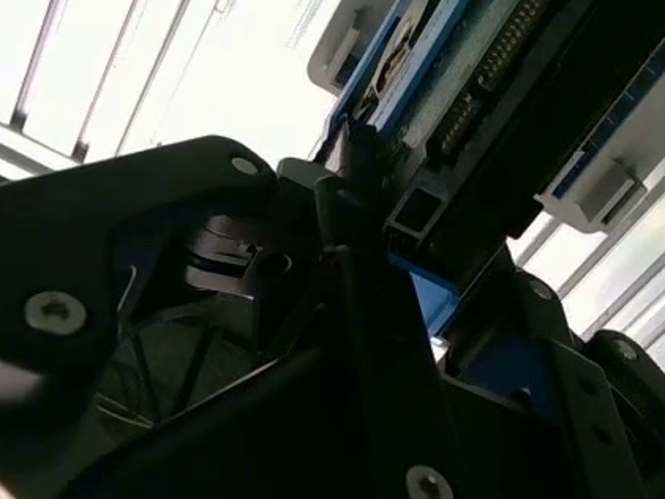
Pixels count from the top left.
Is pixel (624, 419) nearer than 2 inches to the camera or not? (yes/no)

No

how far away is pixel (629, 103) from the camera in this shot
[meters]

The distance between the lens and pixel (629, 103) is 0.319 meters.

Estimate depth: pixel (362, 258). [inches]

The distance from the camera to pixel (362, 258) is 4.0 inches.

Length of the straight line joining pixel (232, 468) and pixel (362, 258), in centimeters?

Pixel (232, 468) and pixel (362, 258) sit about 4.2 centimeters from each other.

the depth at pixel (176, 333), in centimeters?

Measured from the camera, pixel (176, 333) is 149.4 centimeters away.

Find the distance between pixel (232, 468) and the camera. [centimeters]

Along the camera's viewing axis, pixel (232, 468) is 7.0 centimeters out.

